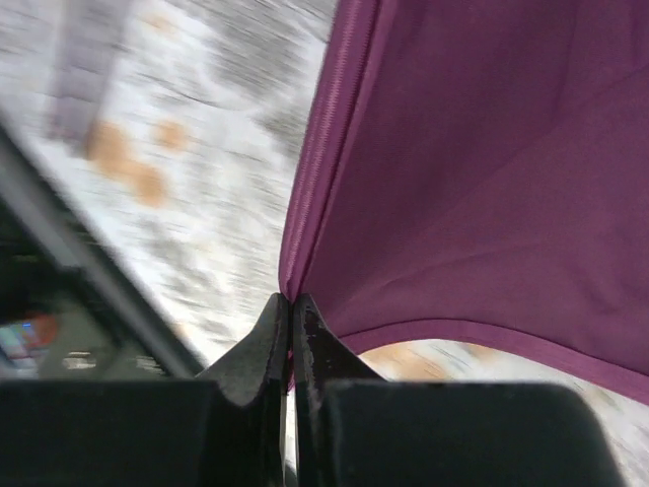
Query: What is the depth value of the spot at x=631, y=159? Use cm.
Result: 17.7 cm
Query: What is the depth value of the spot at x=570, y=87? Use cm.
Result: 16.8 cm
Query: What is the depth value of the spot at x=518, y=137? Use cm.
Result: 17.6 cm
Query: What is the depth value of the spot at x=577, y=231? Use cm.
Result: 19.0 cm
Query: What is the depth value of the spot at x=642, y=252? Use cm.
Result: 18.9 cm
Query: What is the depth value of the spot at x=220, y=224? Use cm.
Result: 27.6 cm
